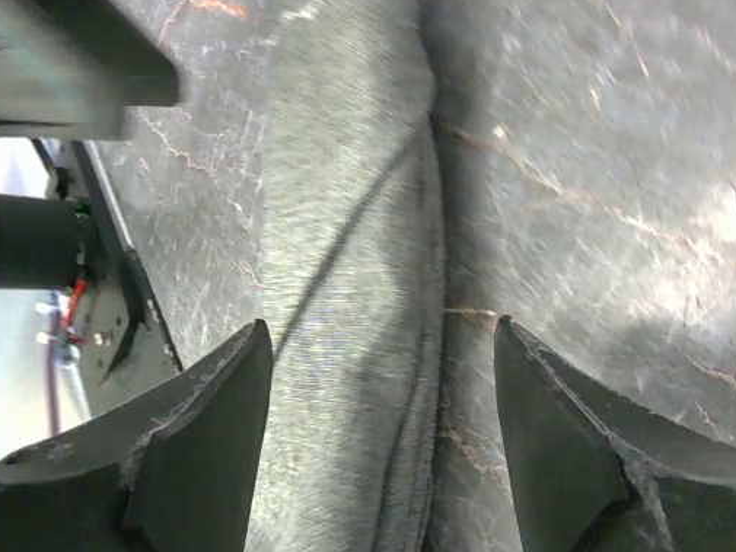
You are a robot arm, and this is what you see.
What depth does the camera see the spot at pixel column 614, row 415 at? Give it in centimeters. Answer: 8.9 cm
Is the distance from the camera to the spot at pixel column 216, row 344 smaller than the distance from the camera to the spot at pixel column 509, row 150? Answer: no
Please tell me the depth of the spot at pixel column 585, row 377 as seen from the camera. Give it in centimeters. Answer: 10.6 cm
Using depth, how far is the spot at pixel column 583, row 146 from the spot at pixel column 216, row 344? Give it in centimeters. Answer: 21.3 cm
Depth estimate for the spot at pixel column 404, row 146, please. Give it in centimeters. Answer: 18.9 cm
